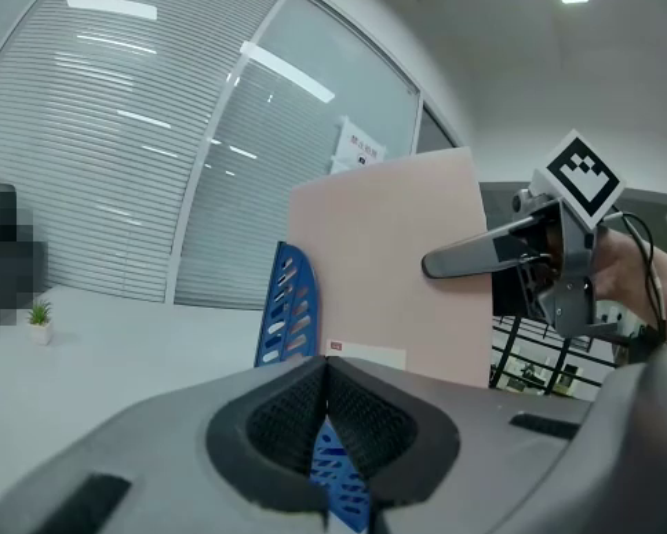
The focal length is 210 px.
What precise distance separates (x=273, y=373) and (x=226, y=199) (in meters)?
0.767

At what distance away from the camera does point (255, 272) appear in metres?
0.817

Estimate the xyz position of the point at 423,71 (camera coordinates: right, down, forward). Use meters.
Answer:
(0.752, -1.572, 1.207)

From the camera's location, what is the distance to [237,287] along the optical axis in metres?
0.784

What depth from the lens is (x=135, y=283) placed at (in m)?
0.547

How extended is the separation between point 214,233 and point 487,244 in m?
0.791

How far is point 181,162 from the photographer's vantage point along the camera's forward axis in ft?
1.843

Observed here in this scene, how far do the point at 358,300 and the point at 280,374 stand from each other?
0.432ft

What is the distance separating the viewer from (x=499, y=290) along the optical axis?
176 millimetres

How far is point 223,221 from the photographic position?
703 millimetres

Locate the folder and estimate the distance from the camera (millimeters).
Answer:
[394, 278], 193 millimeters

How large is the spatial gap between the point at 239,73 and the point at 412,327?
3.274 feet

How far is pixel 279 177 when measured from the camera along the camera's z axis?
79.1 centimetres

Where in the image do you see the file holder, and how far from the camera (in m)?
(288, 305), 0.248 m

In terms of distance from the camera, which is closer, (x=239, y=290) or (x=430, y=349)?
(x=430, y=349)

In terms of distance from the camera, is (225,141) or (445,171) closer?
(445,171)

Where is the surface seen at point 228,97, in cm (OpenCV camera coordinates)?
(-39.2, -63.2, 58.2)

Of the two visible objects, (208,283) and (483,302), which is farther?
(208,283)

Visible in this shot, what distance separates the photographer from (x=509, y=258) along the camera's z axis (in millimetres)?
129
